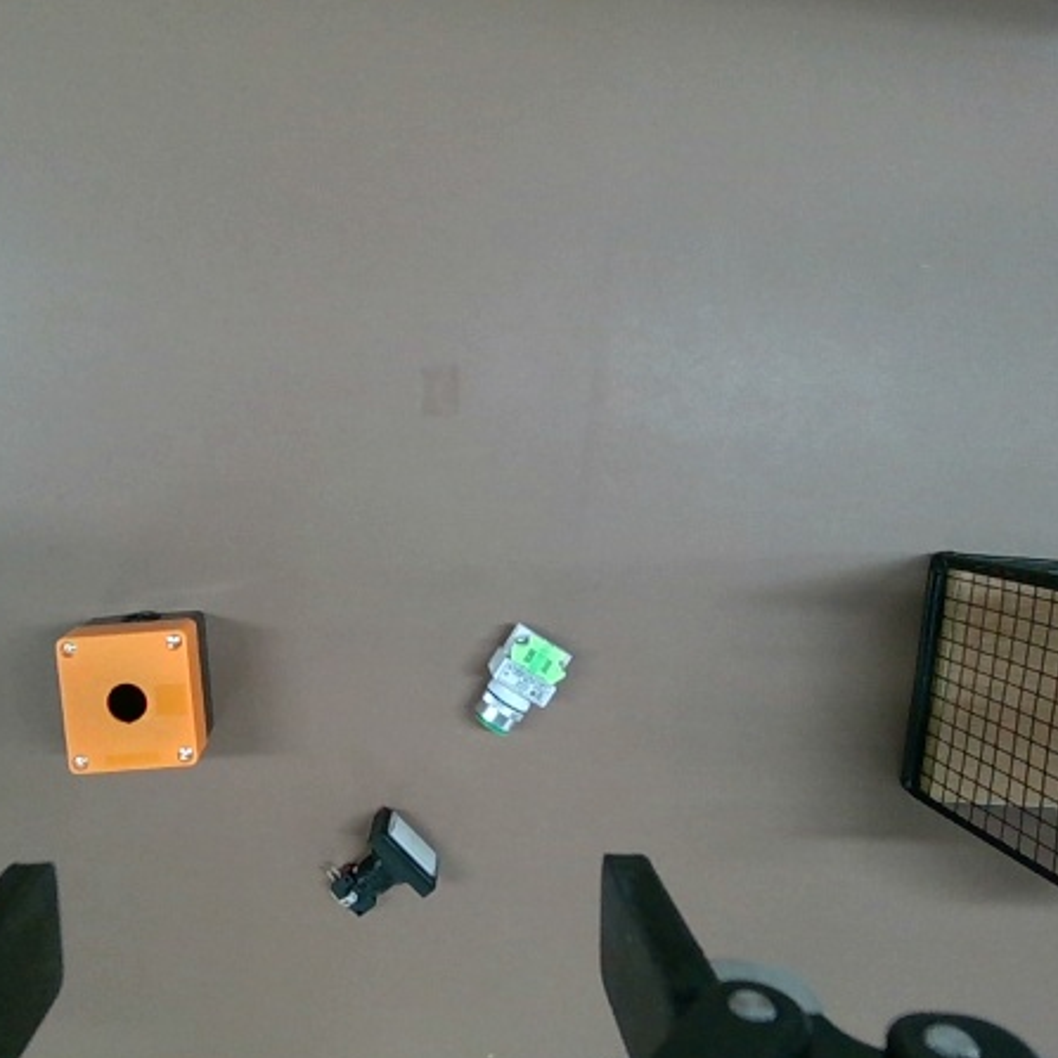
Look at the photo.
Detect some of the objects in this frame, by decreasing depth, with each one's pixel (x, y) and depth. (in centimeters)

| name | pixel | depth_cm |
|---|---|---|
| white and green connector | [526, 668] | 54.5 |
| orange box | [136, 687] | 50.6 |

